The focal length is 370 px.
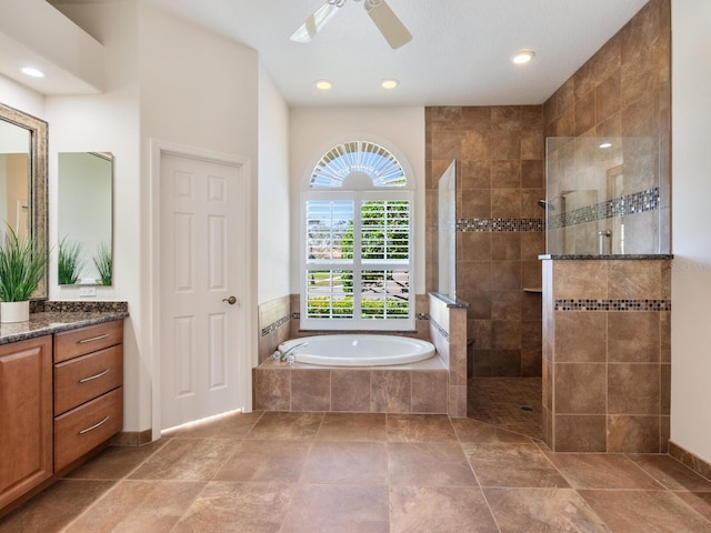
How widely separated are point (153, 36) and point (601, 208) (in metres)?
3.29

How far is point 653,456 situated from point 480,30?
3005 millimetres

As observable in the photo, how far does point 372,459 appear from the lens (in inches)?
87.1

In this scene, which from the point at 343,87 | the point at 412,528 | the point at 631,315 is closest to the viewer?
the point at 412,528

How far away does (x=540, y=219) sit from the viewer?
3.91m

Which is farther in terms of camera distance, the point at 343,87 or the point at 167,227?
the point at 343,87

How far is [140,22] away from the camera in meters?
2.39

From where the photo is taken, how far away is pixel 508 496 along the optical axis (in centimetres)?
185

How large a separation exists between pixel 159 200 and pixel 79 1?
1339mm

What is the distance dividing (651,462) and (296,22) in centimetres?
360

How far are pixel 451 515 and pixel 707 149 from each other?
2.30 m

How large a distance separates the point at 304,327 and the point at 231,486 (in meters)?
2.15

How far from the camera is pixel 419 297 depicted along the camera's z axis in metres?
4.00

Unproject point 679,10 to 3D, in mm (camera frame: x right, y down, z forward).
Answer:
(1881, -1488, 2158)

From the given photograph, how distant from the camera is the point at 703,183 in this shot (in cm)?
200

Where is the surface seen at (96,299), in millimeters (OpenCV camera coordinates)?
(-1684, 213, 2412)

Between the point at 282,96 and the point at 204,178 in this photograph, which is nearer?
the point at 204,178

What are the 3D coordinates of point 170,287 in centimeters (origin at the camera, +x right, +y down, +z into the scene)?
(-130, 14, 260)

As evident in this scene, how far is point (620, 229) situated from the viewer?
2572mm

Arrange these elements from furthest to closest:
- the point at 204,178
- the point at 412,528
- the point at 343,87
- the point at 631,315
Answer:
1. the point at 343,87
2. the point at 204,178
3. the point at 631,315
4. the point at 412,528

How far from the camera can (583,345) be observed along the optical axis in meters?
2.29

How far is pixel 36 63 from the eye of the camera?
2.06 m

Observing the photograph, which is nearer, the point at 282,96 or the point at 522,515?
the point at 522,515
